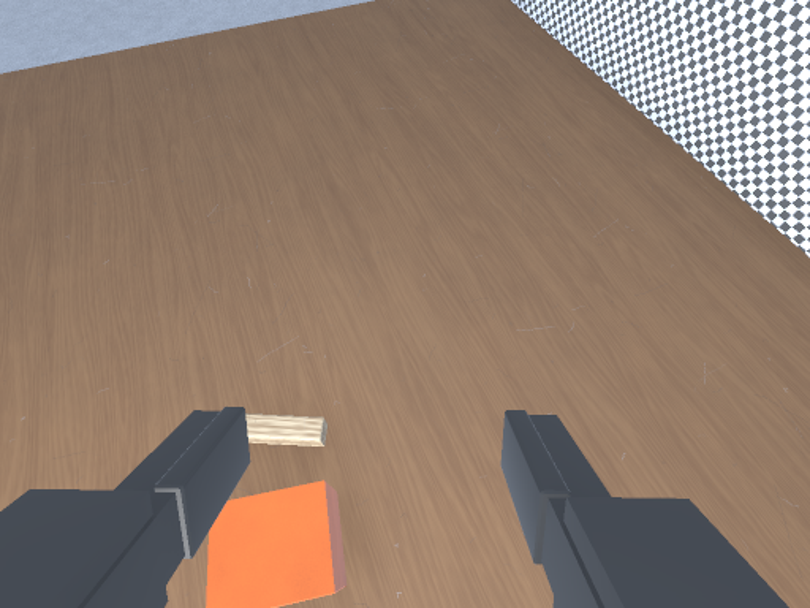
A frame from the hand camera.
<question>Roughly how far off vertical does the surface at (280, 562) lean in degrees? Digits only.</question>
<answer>90</answer>
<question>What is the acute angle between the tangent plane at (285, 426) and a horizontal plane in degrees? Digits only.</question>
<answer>0</answer>
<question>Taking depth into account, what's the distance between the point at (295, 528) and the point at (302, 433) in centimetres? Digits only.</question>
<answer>6.9</answer>
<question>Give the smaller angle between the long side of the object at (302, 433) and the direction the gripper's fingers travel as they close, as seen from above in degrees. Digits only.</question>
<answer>2</answer>
